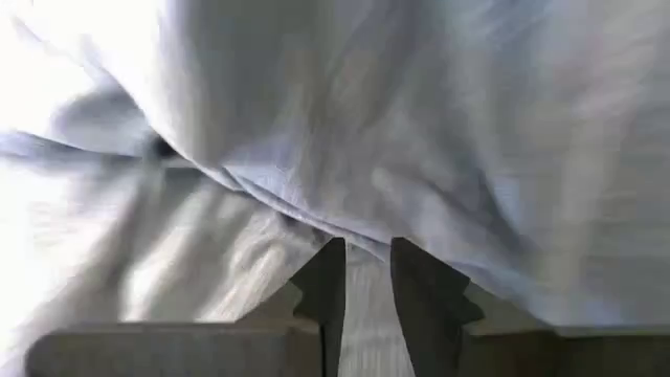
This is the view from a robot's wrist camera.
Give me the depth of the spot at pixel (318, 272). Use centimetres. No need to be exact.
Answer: 8 centimetres.
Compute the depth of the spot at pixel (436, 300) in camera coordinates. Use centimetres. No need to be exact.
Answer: 7 centimetres.
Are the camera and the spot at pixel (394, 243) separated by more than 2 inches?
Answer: Yes.
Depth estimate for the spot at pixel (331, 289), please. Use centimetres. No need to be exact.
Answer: 7 centimetres.
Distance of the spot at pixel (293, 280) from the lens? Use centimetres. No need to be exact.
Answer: 7 centimetres.
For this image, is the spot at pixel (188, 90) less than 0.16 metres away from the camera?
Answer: Yes.
